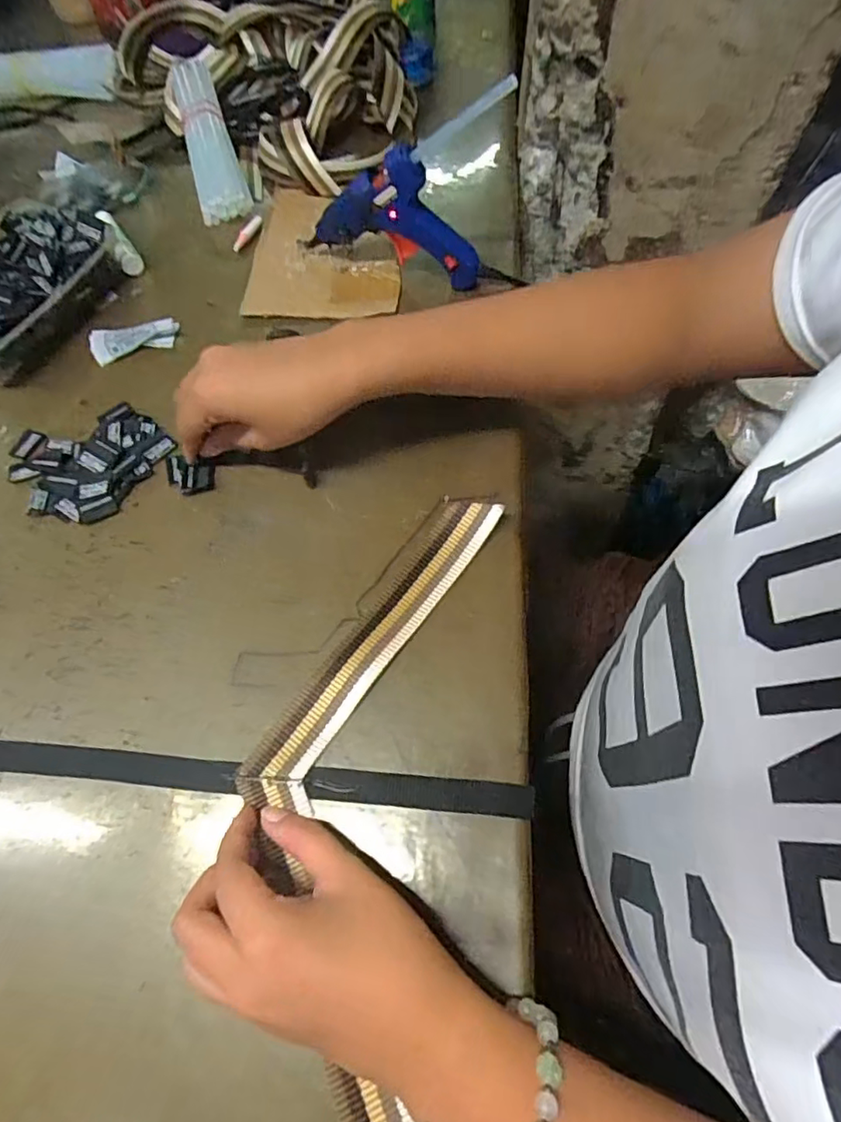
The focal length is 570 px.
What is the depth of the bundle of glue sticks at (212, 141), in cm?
56.1
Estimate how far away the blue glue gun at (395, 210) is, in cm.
44.4
